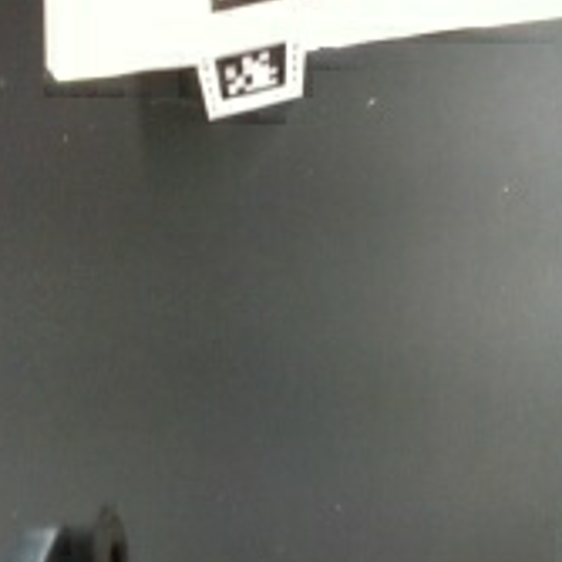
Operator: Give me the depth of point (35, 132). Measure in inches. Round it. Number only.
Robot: 7
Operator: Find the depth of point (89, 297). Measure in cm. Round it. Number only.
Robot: 17
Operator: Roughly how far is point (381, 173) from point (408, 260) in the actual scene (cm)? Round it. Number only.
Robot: 2
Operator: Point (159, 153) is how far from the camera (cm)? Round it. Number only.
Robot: 17
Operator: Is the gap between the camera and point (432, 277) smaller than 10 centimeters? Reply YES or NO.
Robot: NO
